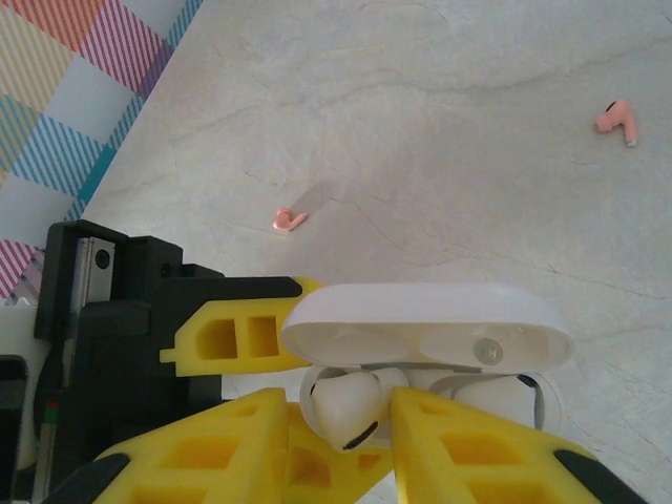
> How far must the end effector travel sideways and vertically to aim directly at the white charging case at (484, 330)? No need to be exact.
3 cm right; 2 cm up.
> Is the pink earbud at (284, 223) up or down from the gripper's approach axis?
Down.
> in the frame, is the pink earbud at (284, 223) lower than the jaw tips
No.
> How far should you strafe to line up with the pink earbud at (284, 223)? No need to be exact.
5 cm left.
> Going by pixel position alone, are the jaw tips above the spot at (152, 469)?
Yes.
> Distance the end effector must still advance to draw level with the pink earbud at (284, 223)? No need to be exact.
29 cm.
